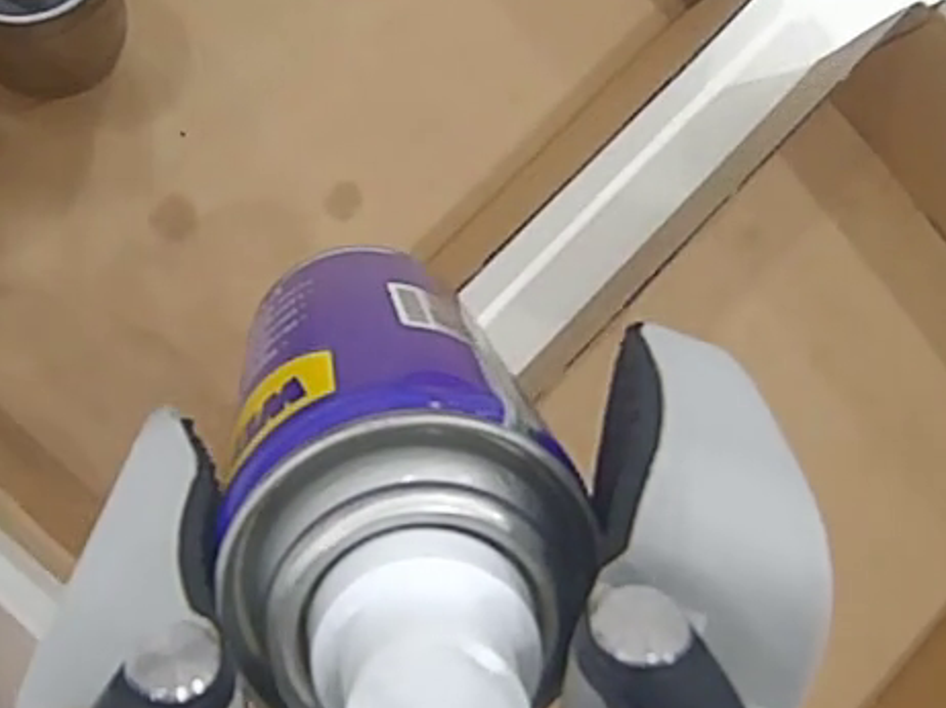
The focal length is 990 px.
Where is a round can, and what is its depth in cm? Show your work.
Pixel: (377, 416)
Opposite edges: (224, 495), (586, 495)
Apparent span = 586 - 224 = 362 px
Physical span ≈ 3.7 cm
Distance = focal length × physical span / apparent span = 990 × 3.7 / 362 = 10.1 cm
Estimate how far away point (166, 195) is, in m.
0.32
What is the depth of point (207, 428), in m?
0.33
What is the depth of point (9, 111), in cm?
30.8
